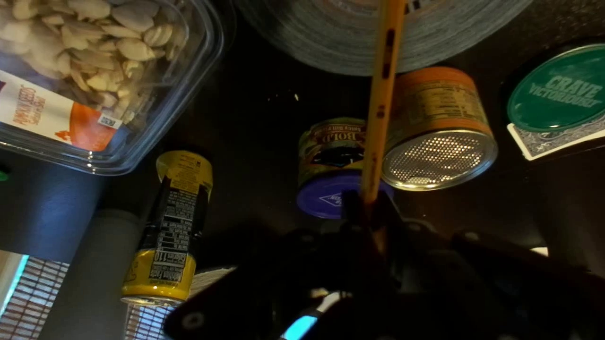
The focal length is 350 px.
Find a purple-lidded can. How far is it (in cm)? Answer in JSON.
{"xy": [321, 191], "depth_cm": 29.7}
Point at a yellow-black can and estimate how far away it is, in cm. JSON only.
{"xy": [172, 227], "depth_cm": 30.8}
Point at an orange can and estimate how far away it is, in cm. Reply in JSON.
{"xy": [436, 106], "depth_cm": 23.7}
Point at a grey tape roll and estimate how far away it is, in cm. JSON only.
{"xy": [326, 47], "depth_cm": 18.8}
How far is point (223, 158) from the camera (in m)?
0.367
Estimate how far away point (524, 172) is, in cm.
39.3
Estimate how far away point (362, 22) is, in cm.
17.6
